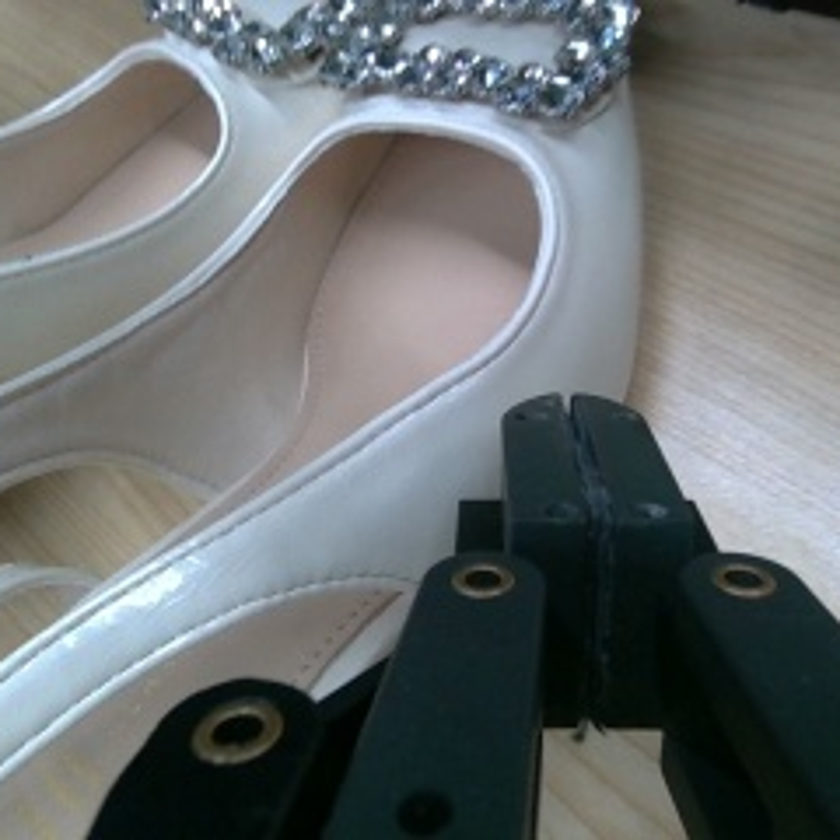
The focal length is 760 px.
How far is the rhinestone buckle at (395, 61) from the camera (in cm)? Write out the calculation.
Real size ≈ 8.4 cm
Opposite edges: (222, 61), (628, 61)
Size in the image = 628 − 222 = 406 px
Distance = focal length × real size / size in the image = 760 × 8.4 / 406 = 15.7 cm
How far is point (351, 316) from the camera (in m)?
0.176
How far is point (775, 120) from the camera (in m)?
0.164
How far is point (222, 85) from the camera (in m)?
0.156
